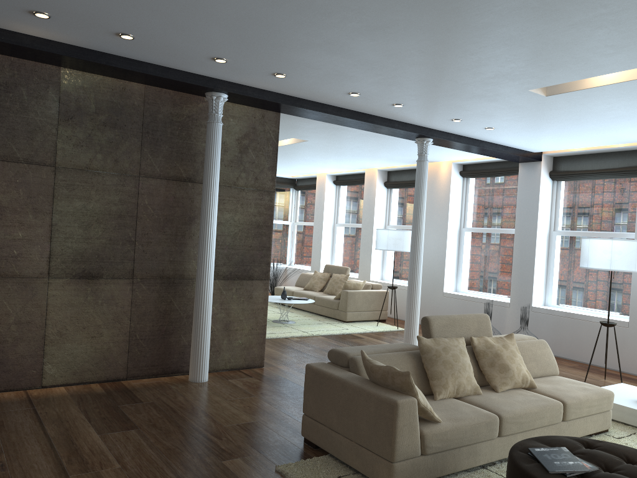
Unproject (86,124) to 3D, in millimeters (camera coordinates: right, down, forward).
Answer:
(-2148, -1055, 5099)

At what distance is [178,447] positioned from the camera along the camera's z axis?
385 centimetres

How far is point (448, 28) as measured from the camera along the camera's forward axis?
3.74 metres

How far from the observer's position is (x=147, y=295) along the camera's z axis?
18.0 feet

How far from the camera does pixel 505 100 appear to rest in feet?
17.9

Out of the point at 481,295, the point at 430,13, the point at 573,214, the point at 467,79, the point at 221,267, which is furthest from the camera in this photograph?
the point at 481,295

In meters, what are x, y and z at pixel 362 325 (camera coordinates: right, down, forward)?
(0.77, 1.51, 9.61)

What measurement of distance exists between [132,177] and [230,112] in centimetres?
128

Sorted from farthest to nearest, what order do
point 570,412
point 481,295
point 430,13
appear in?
point 481,295
point 570,412
point 430,13

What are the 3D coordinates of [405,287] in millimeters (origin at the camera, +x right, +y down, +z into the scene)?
(1694, 946, 10692)

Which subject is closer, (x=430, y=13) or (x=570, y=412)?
(x=430, y=13)

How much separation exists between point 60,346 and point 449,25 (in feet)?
14.0

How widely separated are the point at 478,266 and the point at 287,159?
4.13 metres

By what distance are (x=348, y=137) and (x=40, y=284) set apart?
15.4ft

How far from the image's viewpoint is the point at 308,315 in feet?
34.1

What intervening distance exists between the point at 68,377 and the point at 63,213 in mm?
1519

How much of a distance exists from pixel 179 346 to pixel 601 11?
4662 millimetres

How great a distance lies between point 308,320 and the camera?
388 inches

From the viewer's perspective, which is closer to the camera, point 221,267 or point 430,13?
point 430,13

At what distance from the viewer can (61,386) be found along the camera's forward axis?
5095 millimetres

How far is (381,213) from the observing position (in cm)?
1167

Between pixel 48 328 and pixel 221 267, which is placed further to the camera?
pixel 221 267

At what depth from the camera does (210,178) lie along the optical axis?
217 inches
